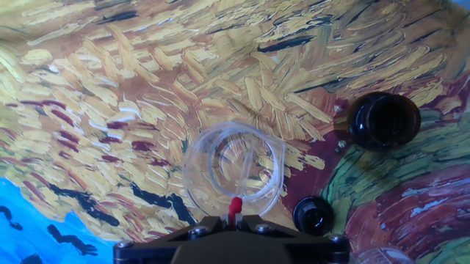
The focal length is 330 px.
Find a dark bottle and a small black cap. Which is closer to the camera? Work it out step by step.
Dark bottle: at (384, 118), depth ≈ 27.1 cm
Small black cap: at (313, 213), depth ≈ 35.3 cm
Comparison: 27.1 < 35.3
Closer to the camera: dark bottle
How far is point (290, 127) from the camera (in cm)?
37.6
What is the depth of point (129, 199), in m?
0.392
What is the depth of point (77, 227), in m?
0.398
